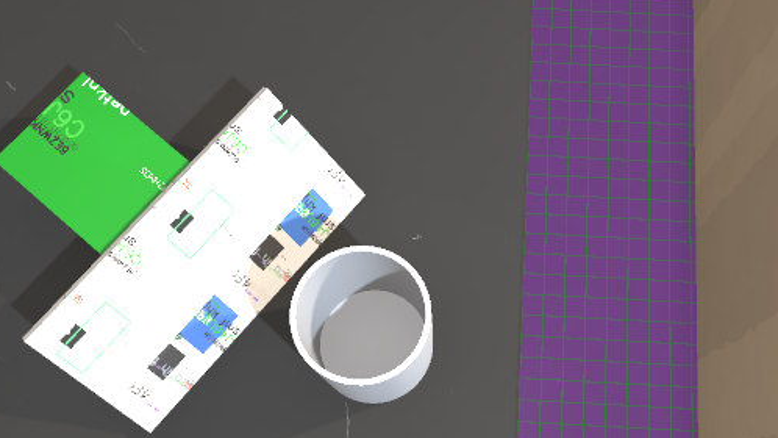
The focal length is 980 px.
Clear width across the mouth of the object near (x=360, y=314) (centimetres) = 6.0
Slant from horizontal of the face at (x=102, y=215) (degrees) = 0
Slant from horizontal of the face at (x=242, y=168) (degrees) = 43
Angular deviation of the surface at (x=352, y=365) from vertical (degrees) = 90
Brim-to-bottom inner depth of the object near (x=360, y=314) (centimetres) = 8.5
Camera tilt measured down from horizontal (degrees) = 73
